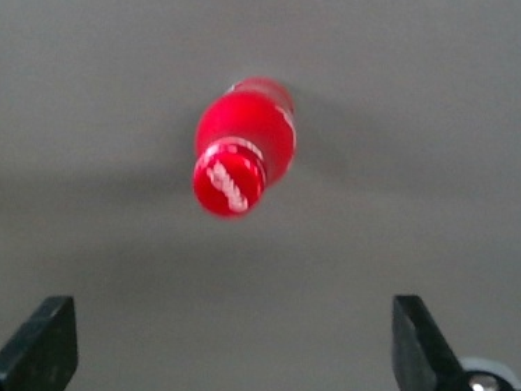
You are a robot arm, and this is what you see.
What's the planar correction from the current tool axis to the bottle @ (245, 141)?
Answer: Right: 0.003 meters; up: 0.037 meters
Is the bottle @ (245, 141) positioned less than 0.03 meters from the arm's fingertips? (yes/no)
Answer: No
